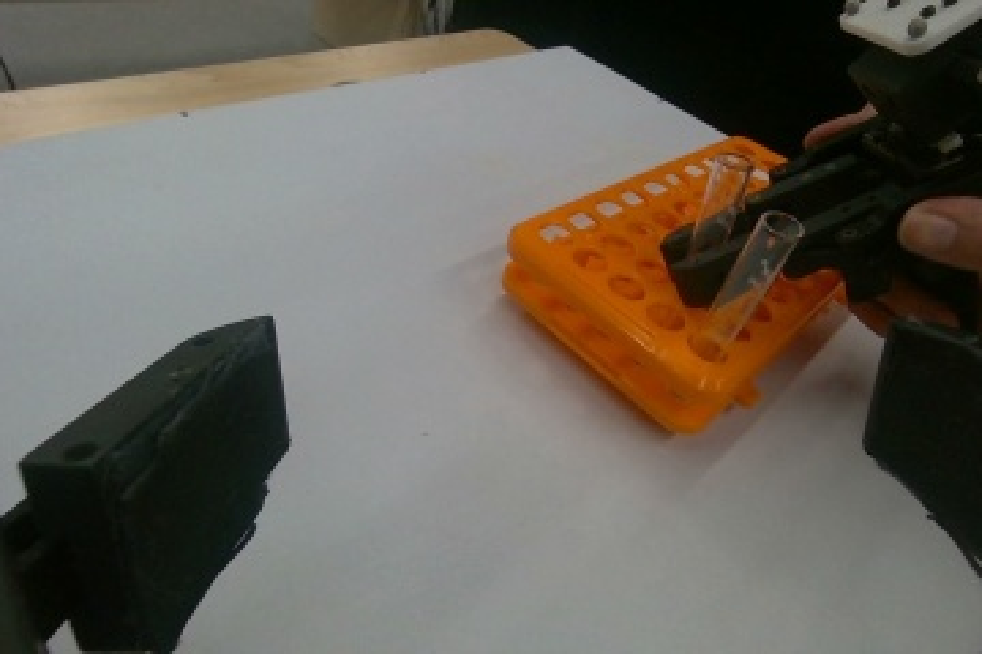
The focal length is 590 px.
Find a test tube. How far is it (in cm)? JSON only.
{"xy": [778, 230], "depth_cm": 21.6}
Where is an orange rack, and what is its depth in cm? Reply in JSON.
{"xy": [587, 279], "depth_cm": 26.9}
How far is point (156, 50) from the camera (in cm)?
174.5
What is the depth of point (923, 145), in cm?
22.6
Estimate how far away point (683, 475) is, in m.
0.263
